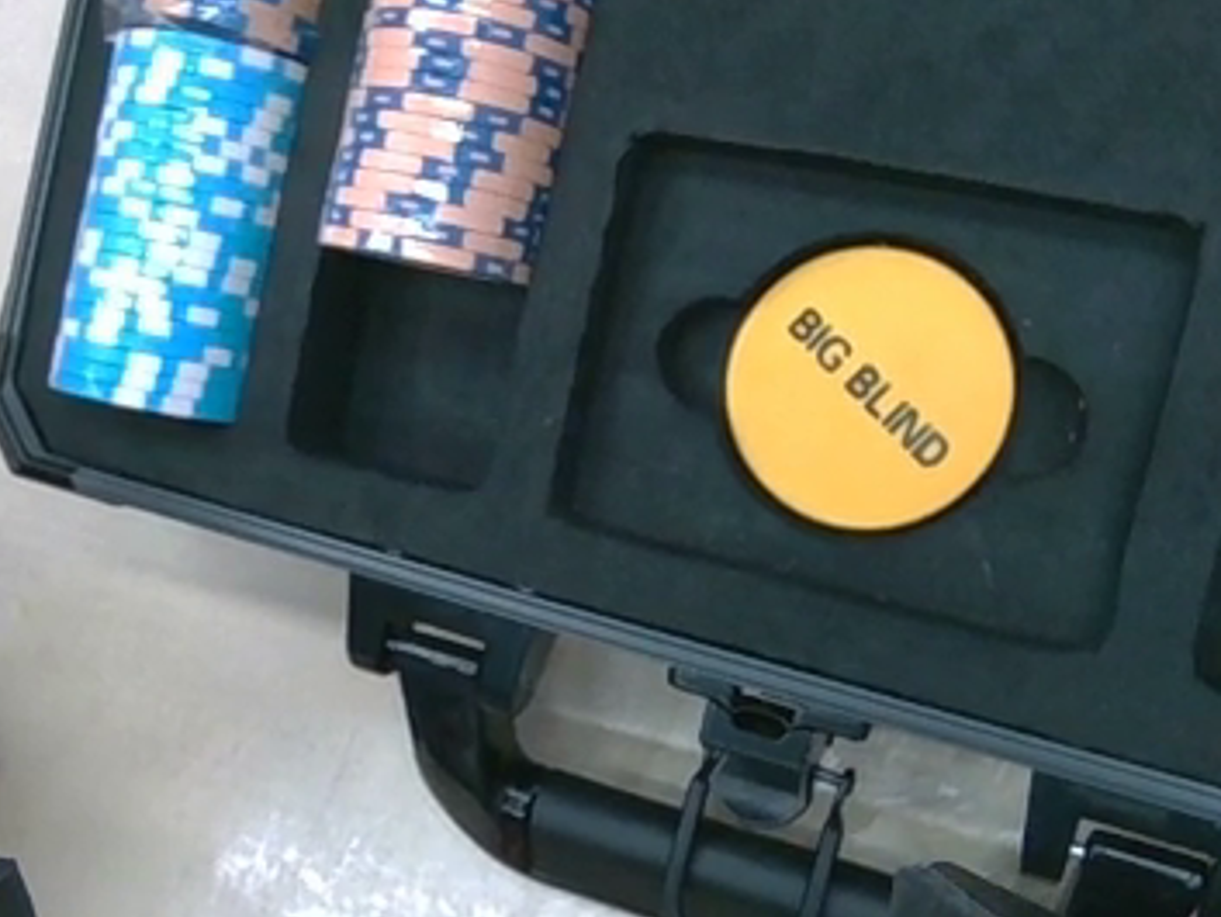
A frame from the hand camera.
The true width of the yellow disc at column 869, row 382 is 48 mm.
The range from the camera to the yellow disc at column 869, row 382 is 254 mm.
